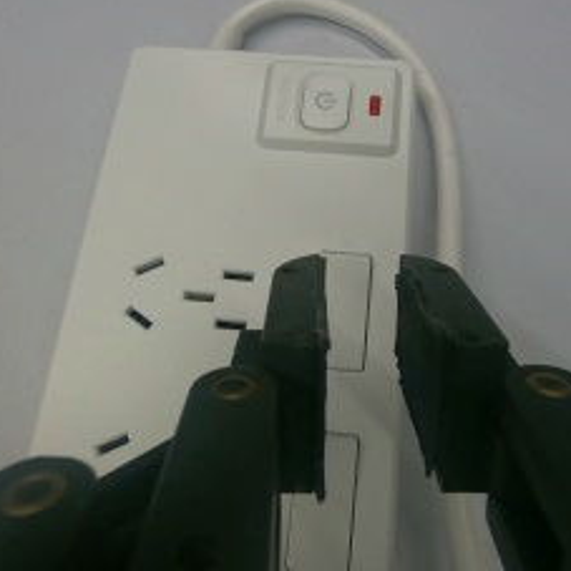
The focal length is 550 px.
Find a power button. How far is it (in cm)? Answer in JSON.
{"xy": [328, 86], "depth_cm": 15.3}
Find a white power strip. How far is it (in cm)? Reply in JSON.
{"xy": [257, 172], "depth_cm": 14.8}
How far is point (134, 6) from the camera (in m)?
0.20
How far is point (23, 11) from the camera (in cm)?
20.3
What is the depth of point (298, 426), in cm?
7.4
